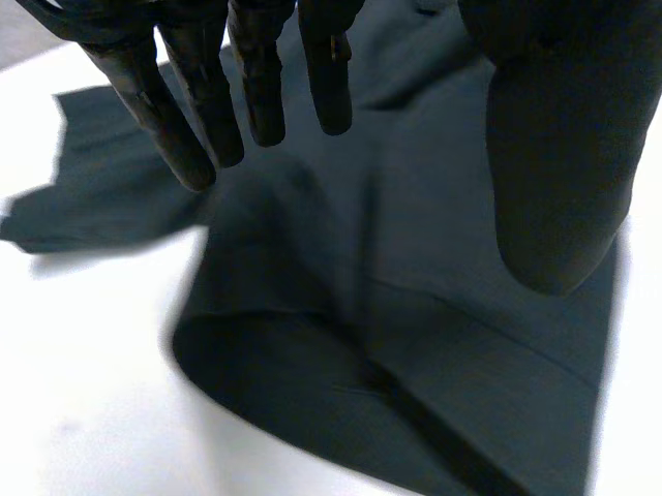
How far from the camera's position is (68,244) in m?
0.322

